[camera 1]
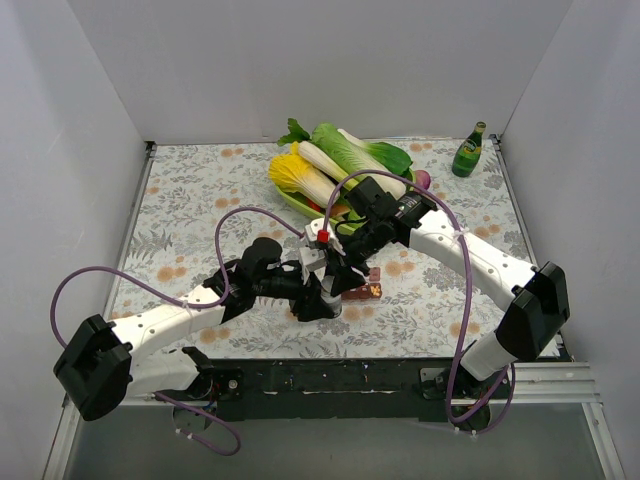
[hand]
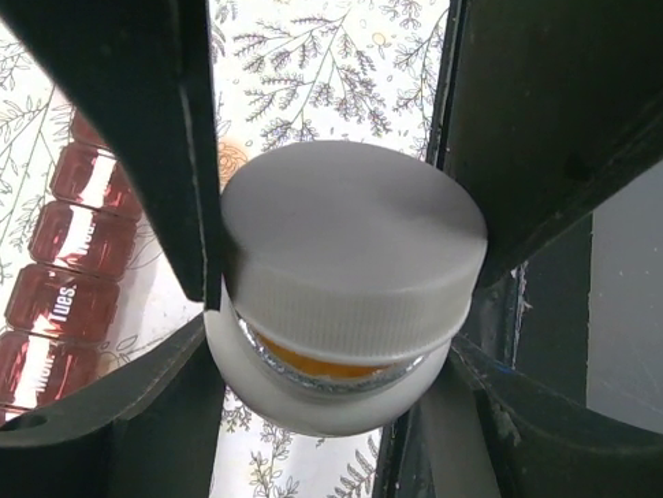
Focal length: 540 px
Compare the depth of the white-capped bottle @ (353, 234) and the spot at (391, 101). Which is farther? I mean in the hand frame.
It's the spot at (391, 101).
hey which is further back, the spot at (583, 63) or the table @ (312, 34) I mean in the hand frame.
It's the table @ (312, 34).
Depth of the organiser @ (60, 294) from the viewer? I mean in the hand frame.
21.8 centimeters or so.
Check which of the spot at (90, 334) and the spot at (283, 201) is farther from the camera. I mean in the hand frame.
I'd go with the spot at (90, 334).
